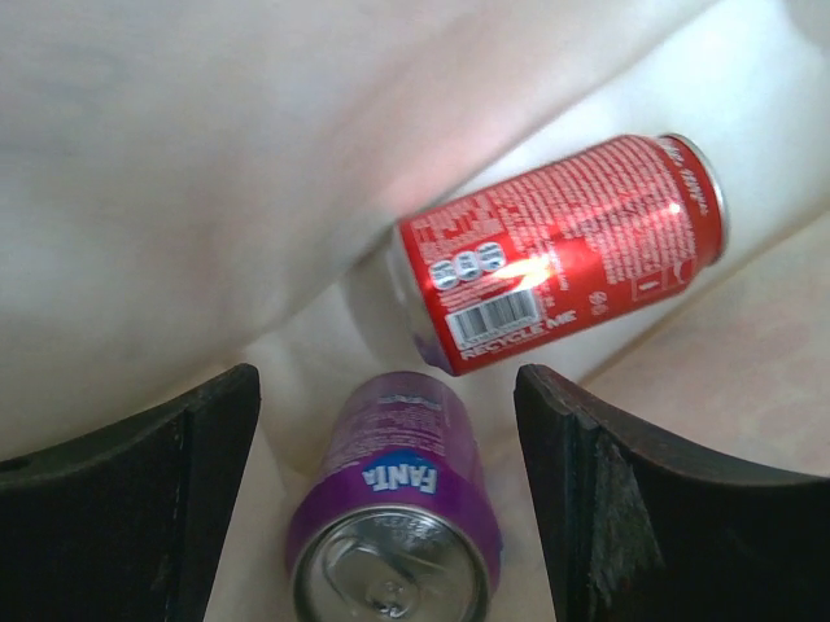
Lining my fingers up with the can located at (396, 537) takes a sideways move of 0.2 cm right.
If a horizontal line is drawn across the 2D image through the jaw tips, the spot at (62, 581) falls below it.
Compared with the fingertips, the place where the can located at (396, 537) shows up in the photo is lower.
